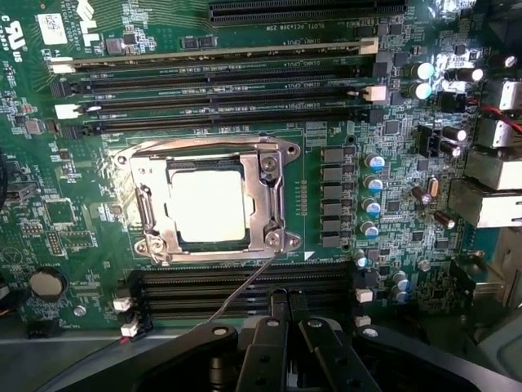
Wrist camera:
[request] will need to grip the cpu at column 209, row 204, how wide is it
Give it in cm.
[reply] 4 cm.
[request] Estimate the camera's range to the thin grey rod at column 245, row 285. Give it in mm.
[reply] 201 mm.
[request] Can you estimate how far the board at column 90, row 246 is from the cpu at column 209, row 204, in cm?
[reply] 8 cm.
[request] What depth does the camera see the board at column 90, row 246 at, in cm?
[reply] 20 cm.
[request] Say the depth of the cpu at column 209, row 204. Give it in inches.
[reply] 7 in.
